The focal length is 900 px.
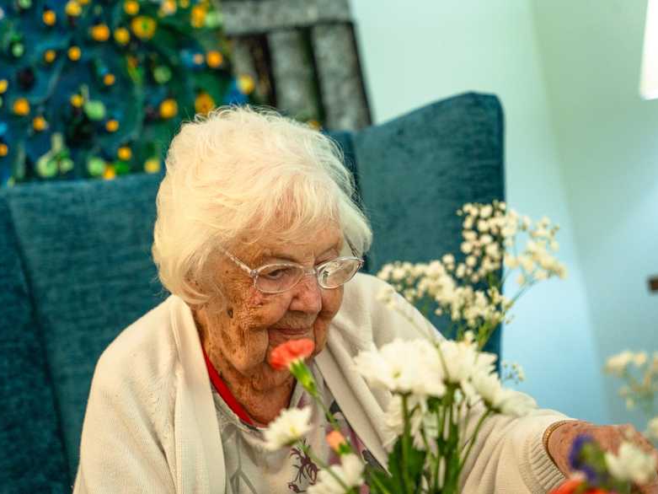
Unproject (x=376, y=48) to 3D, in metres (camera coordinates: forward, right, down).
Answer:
(2.79, 0.15, -0.61)

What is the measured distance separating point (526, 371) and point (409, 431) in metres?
2.19

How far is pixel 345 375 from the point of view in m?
1.47

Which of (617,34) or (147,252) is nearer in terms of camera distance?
(147,252)

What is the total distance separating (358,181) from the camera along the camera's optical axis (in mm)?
2090

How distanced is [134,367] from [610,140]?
1857mm

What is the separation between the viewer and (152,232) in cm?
187

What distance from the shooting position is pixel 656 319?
2656 millimetres

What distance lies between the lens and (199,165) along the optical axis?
1313mm

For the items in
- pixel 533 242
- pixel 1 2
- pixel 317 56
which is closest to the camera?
pixel 533 242

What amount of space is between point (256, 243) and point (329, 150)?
254 mm

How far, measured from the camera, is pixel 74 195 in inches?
72.4

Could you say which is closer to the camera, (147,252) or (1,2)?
(147,252)

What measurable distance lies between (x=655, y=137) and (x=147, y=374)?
1776 millimetres

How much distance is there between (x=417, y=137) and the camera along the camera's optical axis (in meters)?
1.93

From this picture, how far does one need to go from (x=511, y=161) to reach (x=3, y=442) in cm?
186

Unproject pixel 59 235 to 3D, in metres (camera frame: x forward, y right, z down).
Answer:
(1.81, -0.54, -0.02)

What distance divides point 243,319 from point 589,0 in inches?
76.2

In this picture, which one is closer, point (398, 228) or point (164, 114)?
point (398, 228)

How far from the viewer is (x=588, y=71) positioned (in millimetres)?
2803

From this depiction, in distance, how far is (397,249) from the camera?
1.95m

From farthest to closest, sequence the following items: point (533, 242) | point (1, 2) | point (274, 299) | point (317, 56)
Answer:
1. point (317, 56)
2. point (1, 2)
3. point (274, 299)
4. point (533, 242)

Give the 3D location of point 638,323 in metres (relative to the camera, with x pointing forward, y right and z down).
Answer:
(2.75, 0.94, 0.23)
